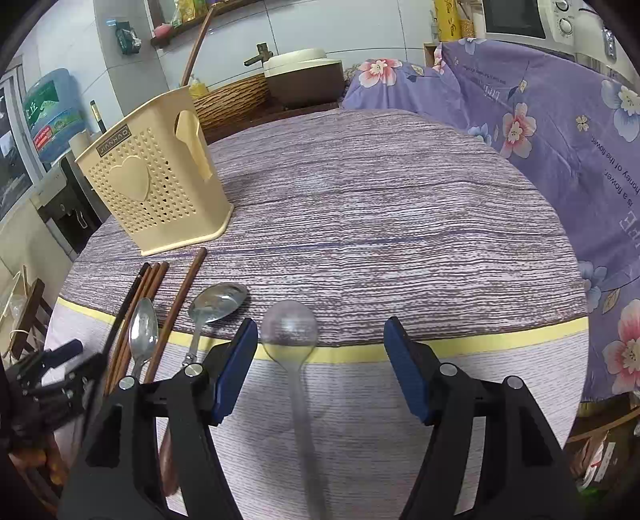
So how far away from us is the surface at (266, 257) in this picture?
Answer:
20.3 centimetres
From this vantage point, how far off is the surface at (494, 270)?
Answer:
14.2 centimetres
Report the point-to-point distance between the surface at (468, 357) and the surface at (304, 391).
Answer:
9.3 centimetres
What's the front-to-back distance from the surface at (530, 284) to the surface at (401, 171), relative to the camera?
Answer:
12.8 centimetres
What depth would a depth sensor at the camera report for the surface at (468, 357)?
Answer:
11.0 centimetres
